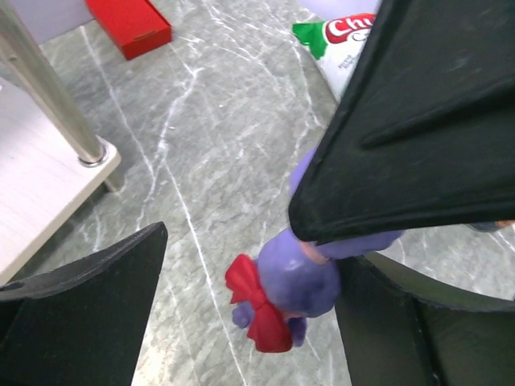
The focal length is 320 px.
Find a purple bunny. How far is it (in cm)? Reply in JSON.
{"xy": [299, 277], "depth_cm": 11.4}
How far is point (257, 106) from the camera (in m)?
0.456
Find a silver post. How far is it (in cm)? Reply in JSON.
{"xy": [20, 51], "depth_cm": 20.3}
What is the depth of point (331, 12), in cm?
58.3
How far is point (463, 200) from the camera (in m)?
0.064
